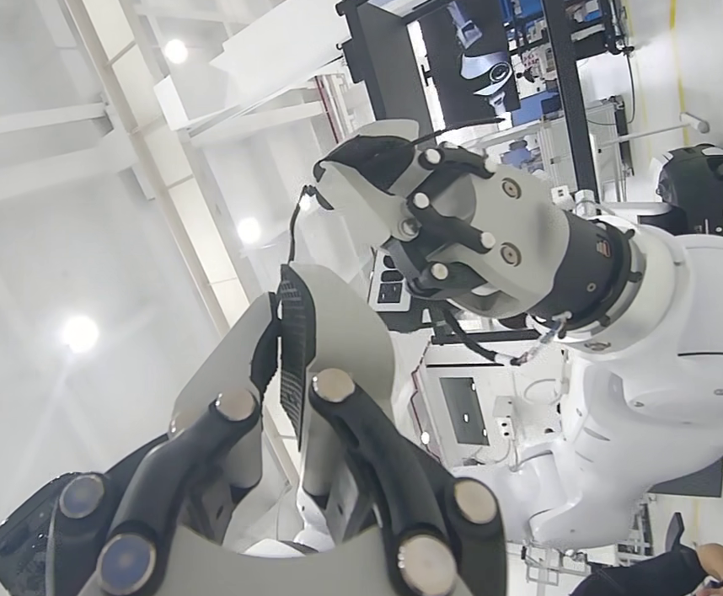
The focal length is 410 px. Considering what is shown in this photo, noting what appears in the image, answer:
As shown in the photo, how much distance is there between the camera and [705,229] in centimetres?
182.9

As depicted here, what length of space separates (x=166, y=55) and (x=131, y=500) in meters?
3.76

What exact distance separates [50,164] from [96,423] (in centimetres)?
182.7

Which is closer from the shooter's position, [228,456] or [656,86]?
[228,456]

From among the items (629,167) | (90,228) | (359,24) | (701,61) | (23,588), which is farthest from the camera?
(629,167)

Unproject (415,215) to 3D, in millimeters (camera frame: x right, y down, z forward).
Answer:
(20, -31, 164)

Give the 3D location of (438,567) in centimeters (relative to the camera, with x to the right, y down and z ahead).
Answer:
(1.0, 3.8, 6.2)

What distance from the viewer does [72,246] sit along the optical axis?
2.51 m

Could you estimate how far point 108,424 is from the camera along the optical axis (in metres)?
2.66

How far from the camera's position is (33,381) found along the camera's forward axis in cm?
231.0

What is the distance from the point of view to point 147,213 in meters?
2.95

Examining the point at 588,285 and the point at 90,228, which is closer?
the point at 588,285

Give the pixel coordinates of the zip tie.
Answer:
(293, 232)

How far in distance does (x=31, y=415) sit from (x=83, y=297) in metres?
0.80

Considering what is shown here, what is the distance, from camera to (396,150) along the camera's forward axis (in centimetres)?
16.1

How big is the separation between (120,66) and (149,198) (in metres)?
1.01

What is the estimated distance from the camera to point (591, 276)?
18.9 centimetres

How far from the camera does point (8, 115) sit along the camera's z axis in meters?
2.21
